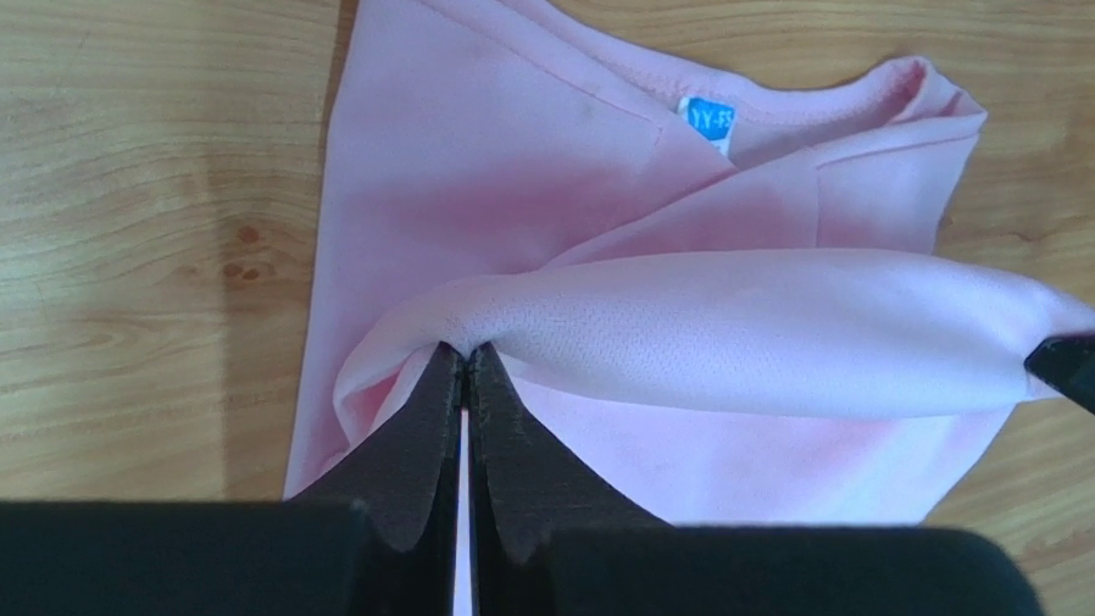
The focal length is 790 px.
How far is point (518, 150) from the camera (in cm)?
23.2
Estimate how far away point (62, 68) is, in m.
0.191
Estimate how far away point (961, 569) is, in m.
0.032
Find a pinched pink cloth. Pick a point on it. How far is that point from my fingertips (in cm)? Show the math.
Where the fingertips would meet: at (465, 363), depth ≈ 14.9 cm
Pinched pink cloth: at (759, 359), depth ≈ 18.7 cm
Forward = object depth − fingertip depth = 18.7 − 14.9 = 3.8 cm
Right of the fingertips ≈ 6.9 cm
Down from the fingertips ≈ 0.4 cm
Total distance = √(forward² + right² + down²) = √(3.8² + 6.9² + 0.4²) = 7.9 cm
